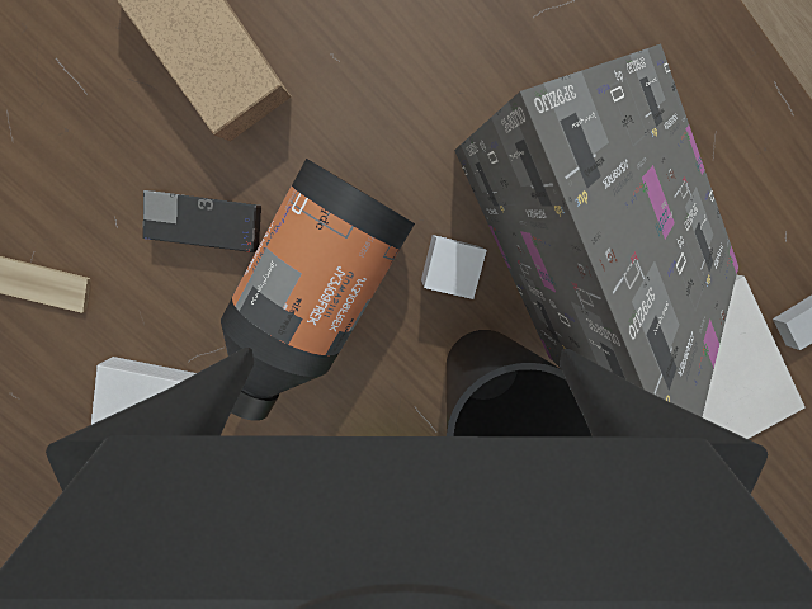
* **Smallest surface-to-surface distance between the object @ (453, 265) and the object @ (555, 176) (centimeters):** 1.1
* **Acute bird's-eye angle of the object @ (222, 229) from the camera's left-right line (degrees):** 8
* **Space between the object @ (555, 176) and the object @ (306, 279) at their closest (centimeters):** 3.9
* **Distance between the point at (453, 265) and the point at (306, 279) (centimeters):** 8.0
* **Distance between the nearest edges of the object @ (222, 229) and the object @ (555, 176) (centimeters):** 11.4
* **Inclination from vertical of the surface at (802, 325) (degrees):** 90
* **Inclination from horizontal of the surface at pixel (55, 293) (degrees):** 0
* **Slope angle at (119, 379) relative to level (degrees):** 0
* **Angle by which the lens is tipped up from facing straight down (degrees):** 12
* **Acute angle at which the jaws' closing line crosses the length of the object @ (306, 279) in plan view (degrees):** 59
